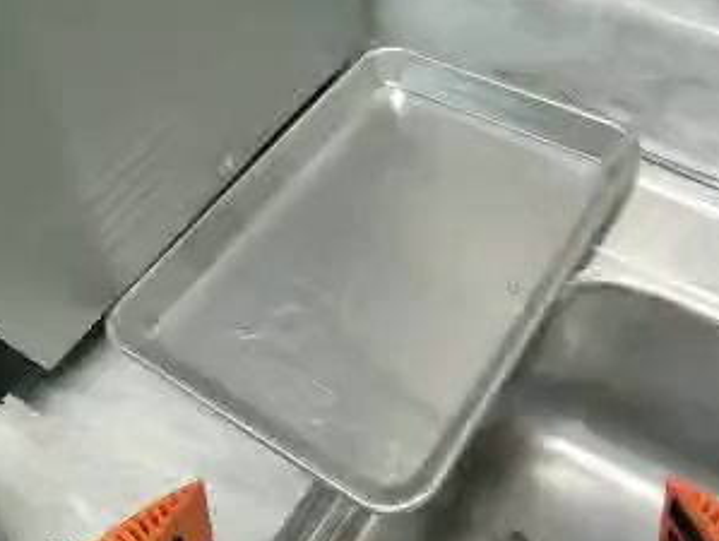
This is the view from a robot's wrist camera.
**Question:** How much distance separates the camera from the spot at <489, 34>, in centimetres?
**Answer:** 46.1 centimetres.

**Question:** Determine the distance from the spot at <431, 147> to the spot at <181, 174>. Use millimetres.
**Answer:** 186 millimetres.

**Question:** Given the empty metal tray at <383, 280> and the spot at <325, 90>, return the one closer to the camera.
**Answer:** The empty metal tray at <383, 280>.

